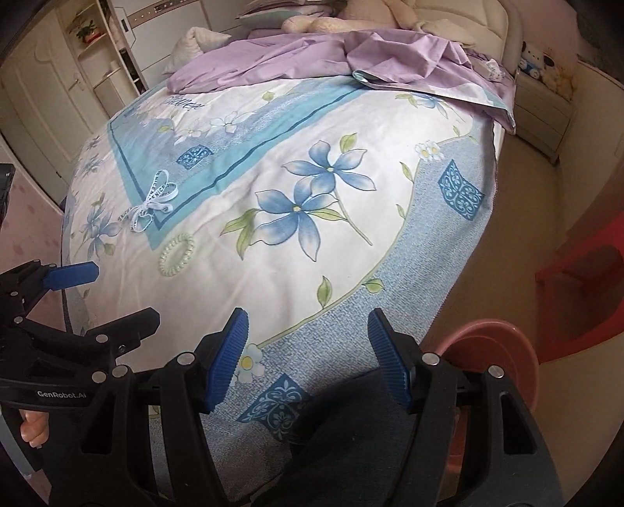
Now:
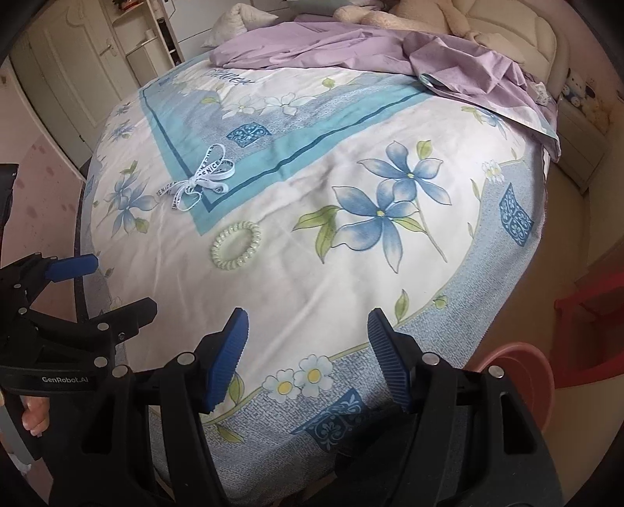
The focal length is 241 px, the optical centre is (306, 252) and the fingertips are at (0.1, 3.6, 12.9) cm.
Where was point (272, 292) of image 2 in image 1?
[203, 289]
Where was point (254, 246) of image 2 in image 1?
[188, 253]
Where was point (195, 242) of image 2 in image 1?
[148, 257]
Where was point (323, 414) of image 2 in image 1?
[264, 401]
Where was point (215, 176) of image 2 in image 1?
[162, 198]
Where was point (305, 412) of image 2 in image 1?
[244, 398]
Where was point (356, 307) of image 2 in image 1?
[275, 297]
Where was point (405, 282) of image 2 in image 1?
[325, 269]
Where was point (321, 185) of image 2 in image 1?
[247, 193]
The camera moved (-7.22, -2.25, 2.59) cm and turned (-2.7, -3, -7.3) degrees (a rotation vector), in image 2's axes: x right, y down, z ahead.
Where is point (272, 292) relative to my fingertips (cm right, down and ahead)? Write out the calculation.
Match in image 1: (203, 289)
Lens distortion: too large to triangulate
Estimated depth ≈ 22.7 cm
Right of the camera = (x − centre x) × depth / focal length = (272 − 306) × 22.7 / 241 = -3.2 cm
Down from the camera = (y − centre y) × depth / focal length = (292 − 252) × 22.7 / 241 = 3.8 cm
From the fingertips = (right, down, depth) − fingertips = (-3.2, 3.8, 22.7) − (0.1, 3.6, 12.9) = (-3.3, 0.2, 9.8) cm
If I closed now, would that point be between the fingertips? no
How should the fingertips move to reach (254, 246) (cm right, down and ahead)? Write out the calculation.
Match in image 1: (188, 253)
Lens distortion: too large to triangulate
Estimated depth ≈ 25.3 cm
Right of the camera = (x − centre x) × depth / focal length = (254 − 306) × 25.3 / 241 = -5.5 cm
Down from the camera = (y − centre y) × depth / focal length = (246 − 252) × 25.3 / 241 = -0.6 cm
From the fingertips = (right, down, depth) − fingertips = (-5.5, -0.6, 25.3) − (0.1, 3.6, 12.9) = (-5.6, -4.2, 12.4) cm
If I closed now, would that point be between the fingertips? no
